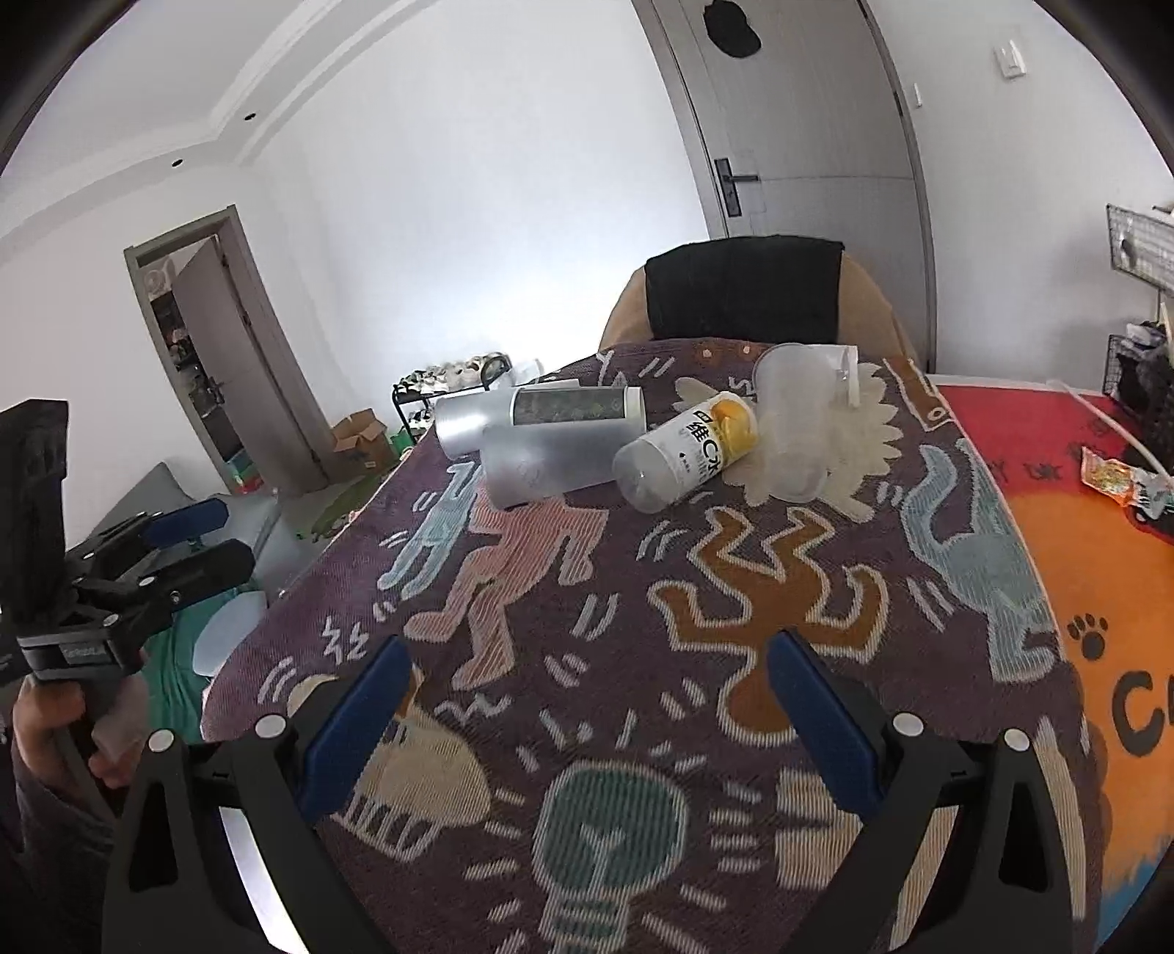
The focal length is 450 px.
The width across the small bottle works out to 57 millimetres.
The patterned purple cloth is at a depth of 214 millimetres.
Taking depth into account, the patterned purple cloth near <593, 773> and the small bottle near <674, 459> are 237 millimetres apart.
